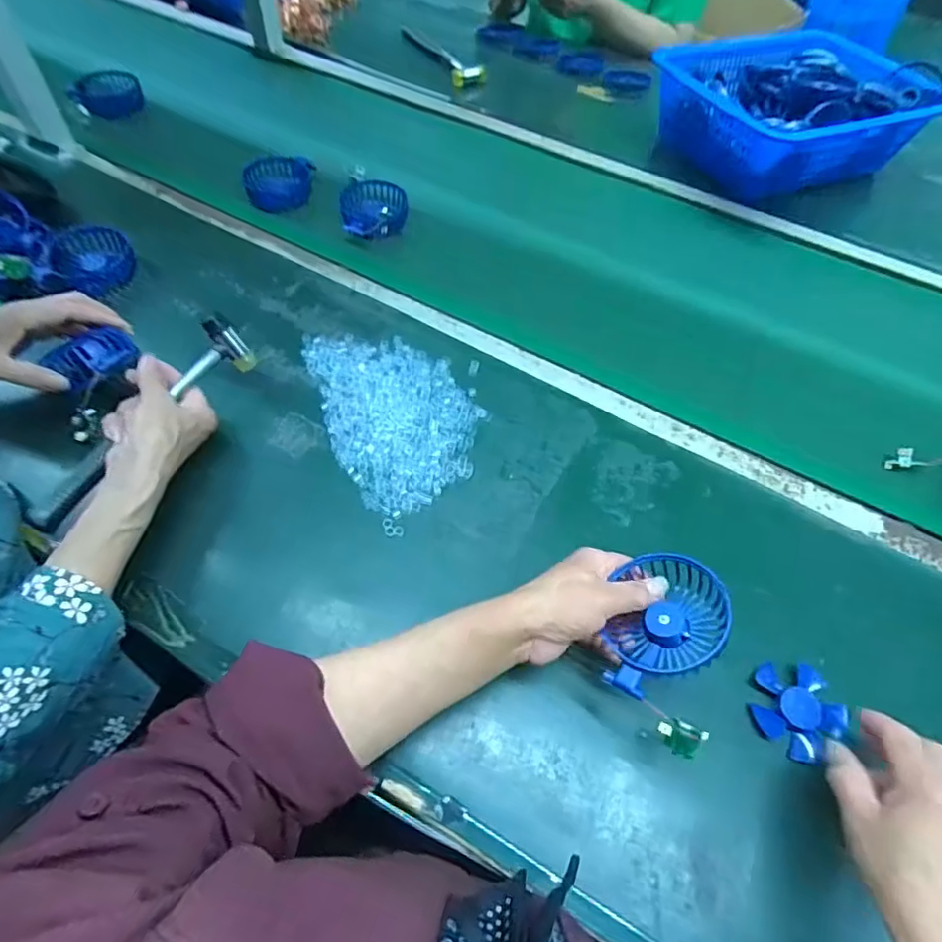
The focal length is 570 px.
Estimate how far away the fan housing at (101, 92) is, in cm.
83.4
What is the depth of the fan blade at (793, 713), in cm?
44.3
